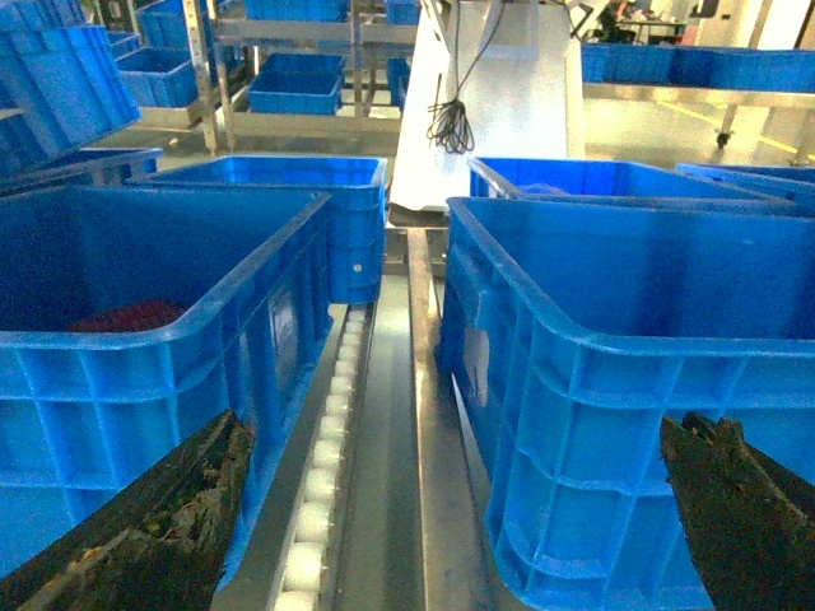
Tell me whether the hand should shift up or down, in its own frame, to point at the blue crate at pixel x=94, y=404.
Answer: Go down.
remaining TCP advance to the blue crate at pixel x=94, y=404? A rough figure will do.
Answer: The blue crate at pixel x=94, y=404 is 9 centimeters ahead.
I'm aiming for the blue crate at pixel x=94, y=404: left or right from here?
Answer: Confirmed: left.
